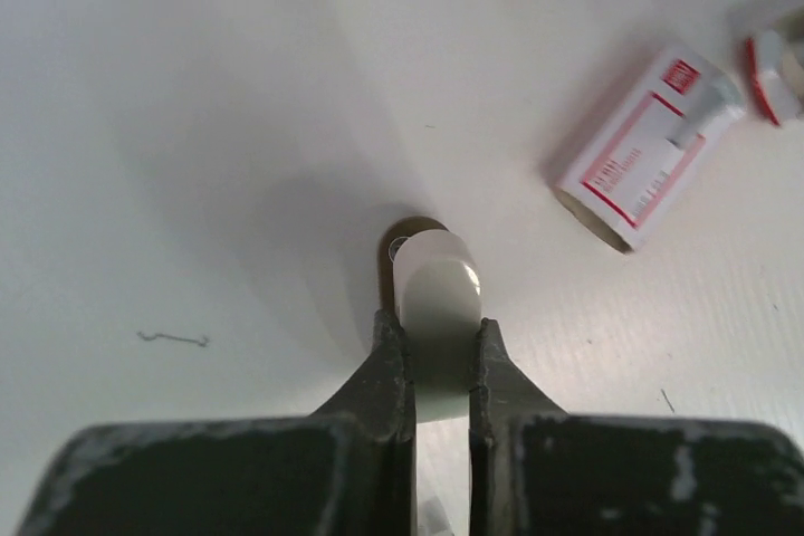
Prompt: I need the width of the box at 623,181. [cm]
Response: It measures about 3.6 centimeters.

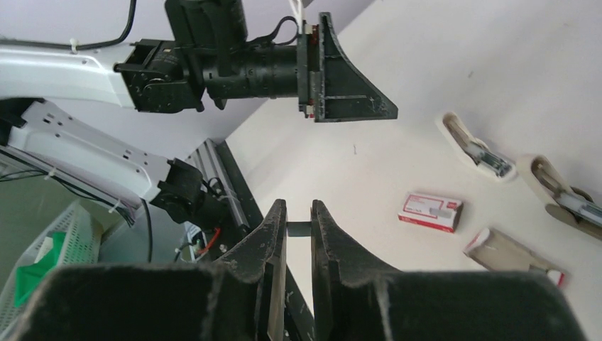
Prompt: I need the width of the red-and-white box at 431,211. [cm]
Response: It measures about 3.9 centimeters.

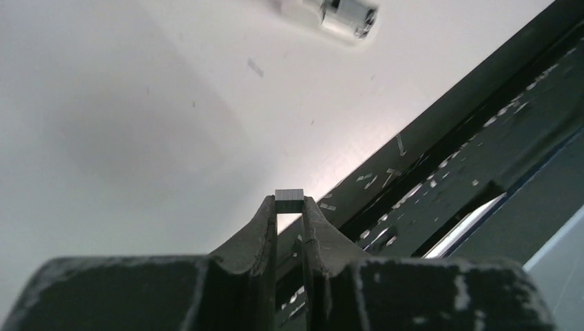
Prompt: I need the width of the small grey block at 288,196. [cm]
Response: It measures about 1.3 centimeters.

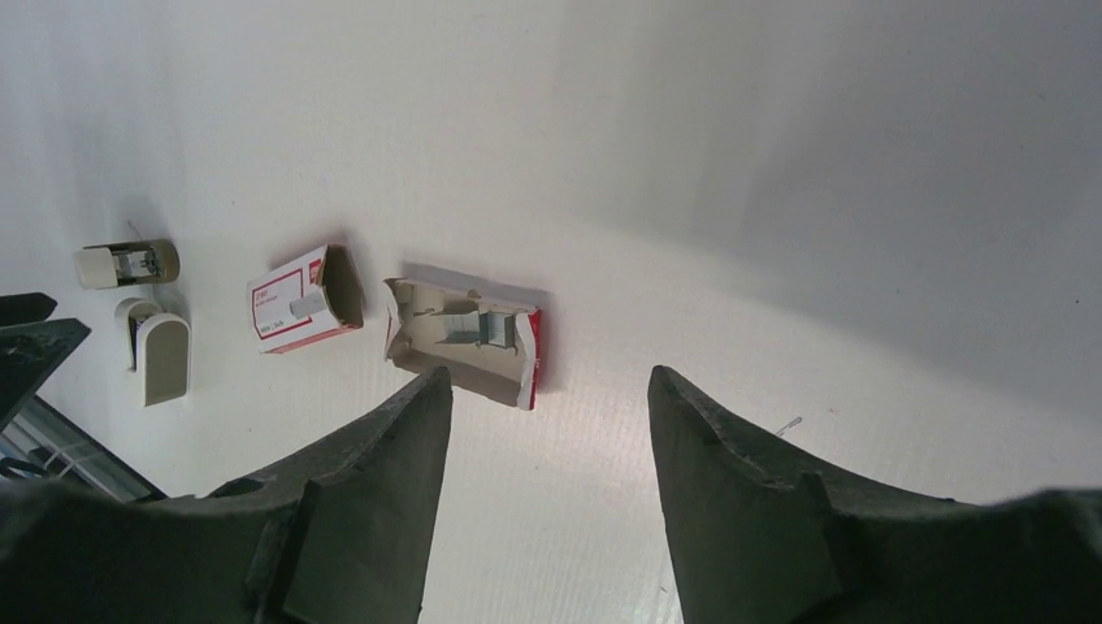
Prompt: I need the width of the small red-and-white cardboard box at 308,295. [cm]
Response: It measures about 3.9 centimeters.

